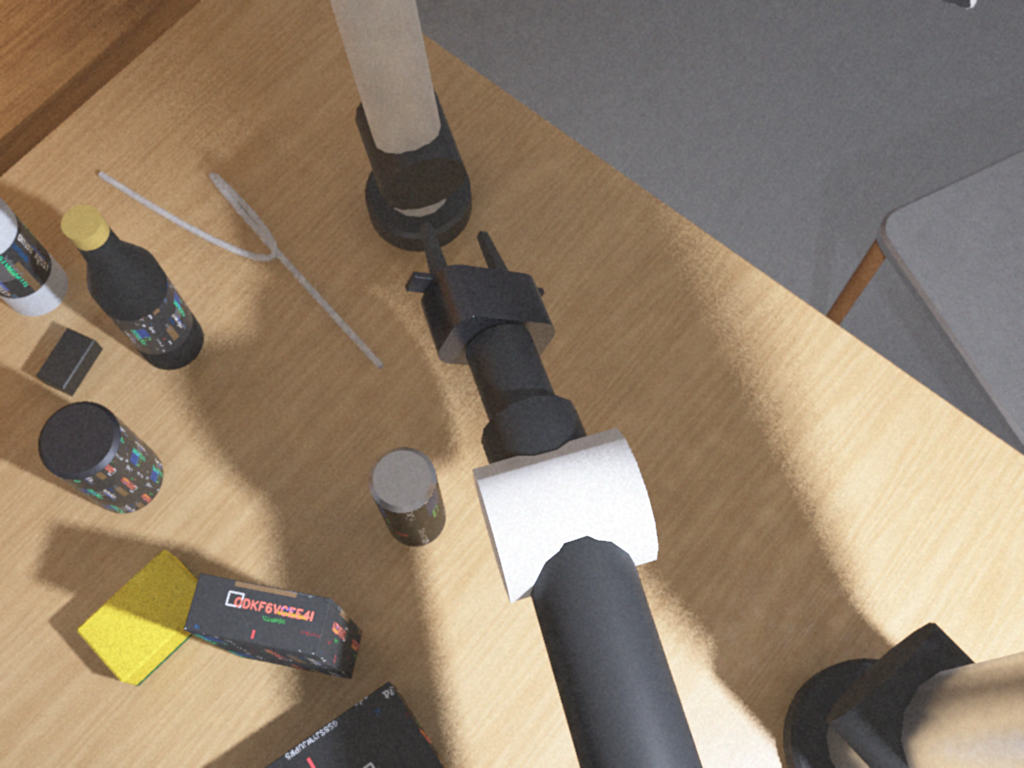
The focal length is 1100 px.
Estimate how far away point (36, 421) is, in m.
1.009
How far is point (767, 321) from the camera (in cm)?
104.1
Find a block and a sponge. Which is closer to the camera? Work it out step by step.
Block: pixel (69, 362), depth ~ 100.4 cm
Sponge: pixel (143, 620), depth ~ 90.6 cm
Comparison: 90.6 < 100.4
Answer: sponge
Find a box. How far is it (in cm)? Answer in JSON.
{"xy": [274, 625], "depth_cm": 77.3}
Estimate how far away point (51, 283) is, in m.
1.024
